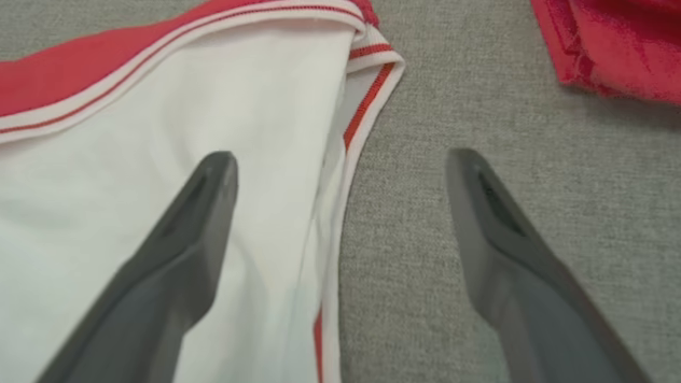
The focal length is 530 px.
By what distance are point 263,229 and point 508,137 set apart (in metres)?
0.080

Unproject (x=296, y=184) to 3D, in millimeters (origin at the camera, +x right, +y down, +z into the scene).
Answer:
(-12, -2, 143)

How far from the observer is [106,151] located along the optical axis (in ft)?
0.482

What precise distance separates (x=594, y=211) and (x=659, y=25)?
2.31 inches

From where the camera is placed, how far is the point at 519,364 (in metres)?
0.077

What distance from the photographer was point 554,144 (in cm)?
15.9

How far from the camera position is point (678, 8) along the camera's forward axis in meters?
0.142

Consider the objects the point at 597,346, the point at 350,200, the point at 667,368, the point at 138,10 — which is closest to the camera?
the point at 597,346

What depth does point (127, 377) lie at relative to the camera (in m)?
0.065

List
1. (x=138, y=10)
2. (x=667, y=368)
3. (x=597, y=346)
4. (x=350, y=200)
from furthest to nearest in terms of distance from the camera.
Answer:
(x=138, y=10) > (x=350, y=200) > (x=667, y=368) > (x=597, y=346)

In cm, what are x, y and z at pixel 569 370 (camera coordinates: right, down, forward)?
(2.8, 2.2, 7.0)

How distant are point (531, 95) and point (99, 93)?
13.4 cm

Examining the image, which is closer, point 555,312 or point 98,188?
point 555,312

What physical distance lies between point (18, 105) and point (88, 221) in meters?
0.053

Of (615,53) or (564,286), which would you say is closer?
(564,286)

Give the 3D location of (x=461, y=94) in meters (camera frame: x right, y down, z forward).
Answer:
(0.040, -0.032, 0.172)

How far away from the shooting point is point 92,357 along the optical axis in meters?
0.065

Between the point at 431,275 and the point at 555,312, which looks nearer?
the point at 555,312

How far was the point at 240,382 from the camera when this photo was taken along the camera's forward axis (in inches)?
4.77

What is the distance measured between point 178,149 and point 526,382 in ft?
0.341

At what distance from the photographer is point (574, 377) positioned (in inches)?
2.71

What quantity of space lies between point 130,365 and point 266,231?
0.235 ft

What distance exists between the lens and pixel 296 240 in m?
0.137
